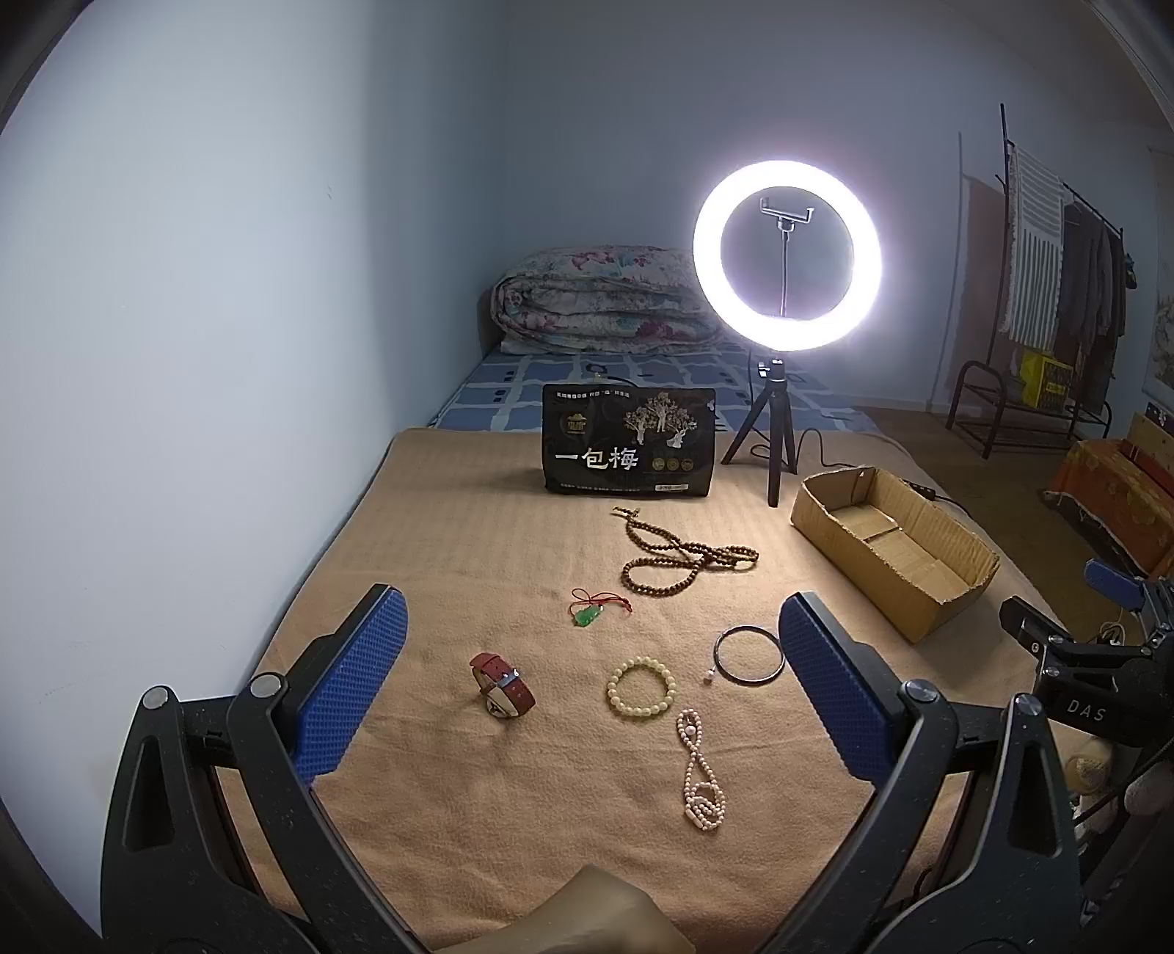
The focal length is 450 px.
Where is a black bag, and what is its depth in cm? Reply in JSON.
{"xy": [609, 439], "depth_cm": 60.9}
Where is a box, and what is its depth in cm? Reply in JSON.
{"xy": [915, 561], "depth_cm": 46.5}
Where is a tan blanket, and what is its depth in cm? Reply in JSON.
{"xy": [470, 816], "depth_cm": 24.0}
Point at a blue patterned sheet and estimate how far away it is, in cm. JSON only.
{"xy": [499, 395], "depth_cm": 102.4}
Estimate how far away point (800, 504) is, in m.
0.531
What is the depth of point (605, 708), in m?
0.335
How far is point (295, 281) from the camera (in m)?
0.418
